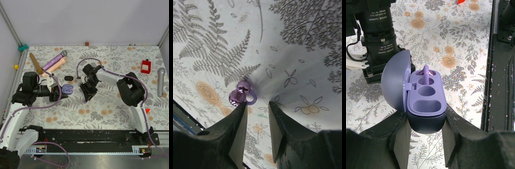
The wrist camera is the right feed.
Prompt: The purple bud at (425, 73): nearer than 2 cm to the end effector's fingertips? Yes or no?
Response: no

